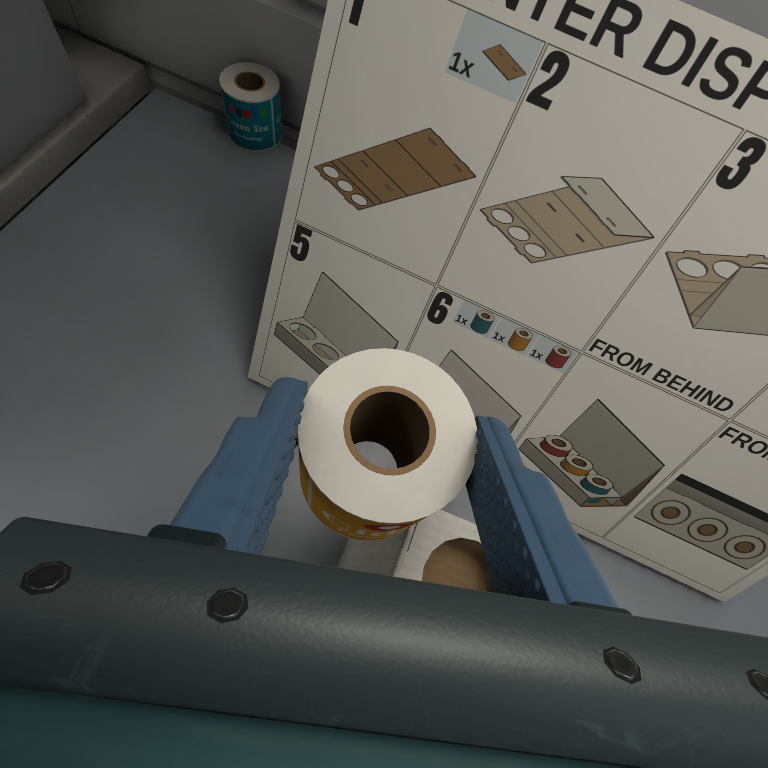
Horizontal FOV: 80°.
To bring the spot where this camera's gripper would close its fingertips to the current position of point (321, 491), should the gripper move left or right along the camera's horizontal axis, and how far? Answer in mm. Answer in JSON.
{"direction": "left", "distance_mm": 19}

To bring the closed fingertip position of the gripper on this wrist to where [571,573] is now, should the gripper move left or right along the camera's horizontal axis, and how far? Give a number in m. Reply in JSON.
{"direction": "right", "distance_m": 0.036}

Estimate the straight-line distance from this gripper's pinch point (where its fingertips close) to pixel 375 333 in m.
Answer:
0.18

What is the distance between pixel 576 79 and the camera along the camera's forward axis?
22.0 cm

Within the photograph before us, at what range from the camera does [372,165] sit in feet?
0.87

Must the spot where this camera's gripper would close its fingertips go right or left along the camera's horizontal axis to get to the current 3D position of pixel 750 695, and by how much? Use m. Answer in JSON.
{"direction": "right", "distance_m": 0.046}

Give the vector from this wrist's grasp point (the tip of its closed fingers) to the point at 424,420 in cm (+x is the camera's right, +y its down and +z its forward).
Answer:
(1.2, -0.2, -0.5)

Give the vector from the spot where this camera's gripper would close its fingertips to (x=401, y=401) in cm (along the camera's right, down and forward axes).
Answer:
(0.5, -0.7, -0.1)

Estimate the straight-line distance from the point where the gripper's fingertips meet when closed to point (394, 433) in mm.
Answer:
26

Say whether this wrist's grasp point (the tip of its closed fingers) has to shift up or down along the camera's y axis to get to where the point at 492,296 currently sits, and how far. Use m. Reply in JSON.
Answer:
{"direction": "up", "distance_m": 0.068}

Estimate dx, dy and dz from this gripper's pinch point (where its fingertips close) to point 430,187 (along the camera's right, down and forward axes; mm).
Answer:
(26, -126, 110)

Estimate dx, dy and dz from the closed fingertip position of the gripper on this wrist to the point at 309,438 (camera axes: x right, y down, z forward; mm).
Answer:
(-23, 3, -17)

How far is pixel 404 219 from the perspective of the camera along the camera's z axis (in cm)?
27.5

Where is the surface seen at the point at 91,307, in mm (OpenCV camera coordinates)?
(-245, -64, 382)

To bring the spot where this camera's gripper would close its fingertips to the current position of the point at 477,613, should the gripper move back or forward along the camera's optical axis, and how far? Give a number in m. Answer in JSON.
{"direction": "back", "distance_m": 0.091}

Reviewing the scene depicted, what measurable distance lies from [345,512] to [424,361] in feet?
0.18

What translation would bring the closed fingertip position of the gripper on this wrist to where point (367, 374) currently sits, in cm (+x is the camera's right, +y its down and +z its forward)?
(-0.6, -1.6, -0.5)

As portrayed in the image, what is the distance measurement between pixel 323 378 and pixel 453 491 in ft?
0.17

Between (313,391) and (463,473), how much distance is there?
5.2 centimetres

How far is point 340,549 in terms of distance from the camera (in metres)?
0.34
